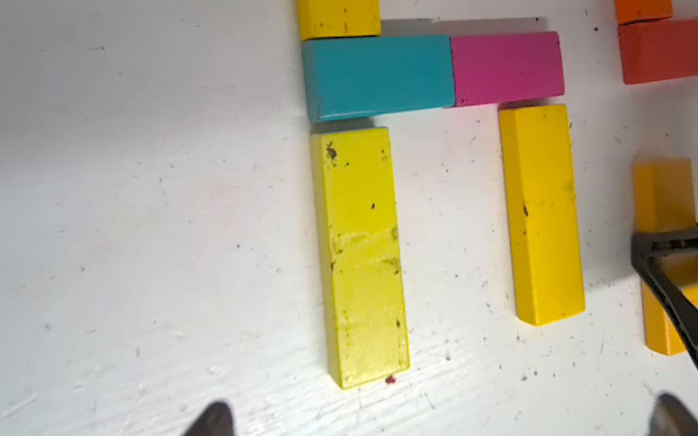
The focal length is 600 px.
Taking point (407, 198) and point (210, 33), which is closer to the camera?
point (210, 33)

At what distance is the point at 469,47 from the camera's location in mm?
244

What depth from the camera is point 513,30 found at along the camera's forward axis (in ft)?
0.875

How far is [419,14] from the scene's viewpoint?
25.0 cm

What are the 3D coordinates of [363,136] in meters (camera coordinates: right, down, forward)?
(0.006, -0.030, 0.231)

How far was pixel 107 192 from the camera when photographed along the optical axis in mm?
218

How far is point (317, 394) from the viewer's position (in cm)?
25.1

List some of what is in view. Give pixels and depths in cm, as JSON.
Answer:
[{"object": "red block", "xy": [666, 50], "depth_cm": 28.4}]

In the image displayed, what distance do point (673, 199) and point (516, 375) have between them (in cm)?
11.9

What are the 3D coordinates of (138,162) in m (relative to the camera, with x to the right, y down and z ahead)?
(-0.071, -0.020, 0.220)

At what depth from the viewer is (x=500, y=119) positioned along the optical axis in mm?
266

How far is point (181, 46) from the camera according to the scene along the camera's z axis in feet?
0.721

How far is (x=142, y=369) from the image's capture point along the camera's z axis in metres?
0.228

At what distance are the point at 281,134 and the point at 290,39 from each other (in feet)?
0.114

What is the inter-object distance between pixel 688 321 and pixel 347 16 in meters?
0.194

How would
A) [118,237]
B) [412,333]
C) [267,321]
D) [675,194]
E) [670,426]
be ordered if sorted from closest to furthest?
1. [670,426]
2. [118,237]
3. [267,321]
4. [412,333]
5. [675,194]

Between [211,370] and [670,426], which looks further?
[211,370]

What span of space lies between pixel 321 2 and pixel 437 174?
85 mm
